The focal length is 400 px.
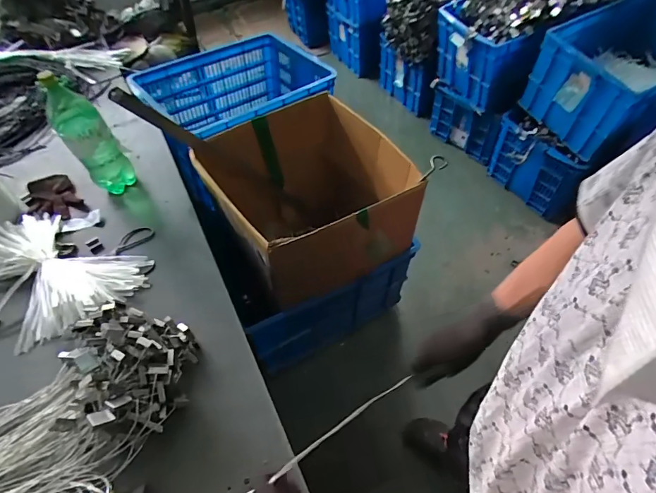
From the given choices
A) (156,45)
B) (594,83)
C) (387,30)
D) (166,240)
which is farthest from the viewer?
(387,30)

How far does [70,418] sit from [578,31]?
80.74 inches

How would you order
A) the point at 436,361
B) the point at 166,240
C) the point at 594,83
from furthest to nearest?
the point at 594,83 → the point at 166,240 → the point at 436,361

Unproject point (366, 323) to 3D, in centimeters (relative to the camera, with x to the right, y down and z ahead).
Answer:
(15.0, 29.9, 156.4)

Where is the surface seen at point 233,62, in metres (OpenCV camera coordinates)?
(-0.439, -0.851, 1.854)

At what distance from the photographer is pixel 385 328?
64.60 inches

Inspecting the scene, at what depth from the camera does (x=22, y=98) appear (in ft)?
5.060

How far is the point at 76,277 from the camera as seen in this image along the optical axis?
35.47 inches

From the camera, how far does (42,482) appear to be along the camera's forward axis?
66.1cm

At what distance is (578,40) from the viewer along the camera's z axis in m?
1.611

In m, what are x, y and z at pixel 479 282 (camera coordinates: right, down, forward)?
(0.671, 0.161, 1.775)

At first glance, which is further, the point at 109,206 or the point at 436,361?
the point at 109,206

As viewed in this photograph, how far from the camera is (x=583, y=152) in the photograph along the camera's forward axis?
1669 millimetres

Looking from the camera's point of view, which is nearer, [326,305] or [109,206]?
[109,206]

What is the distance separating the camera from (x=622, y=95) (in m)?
1.429

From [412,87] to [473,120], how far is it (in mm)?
620

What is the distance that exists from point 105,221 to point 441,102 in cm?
187.2

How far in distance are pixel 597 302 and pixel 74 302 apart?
92.8cm

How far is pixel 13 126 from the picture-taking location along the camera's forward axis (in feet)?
4.545

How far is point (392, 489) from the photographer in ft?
4.519

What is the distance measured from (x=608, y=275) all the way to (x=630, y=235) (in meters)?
0.032

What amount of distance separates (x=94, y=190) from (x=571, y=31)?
6.000ft

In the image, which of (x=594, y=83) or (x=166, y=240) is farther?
(x=594, y=83)
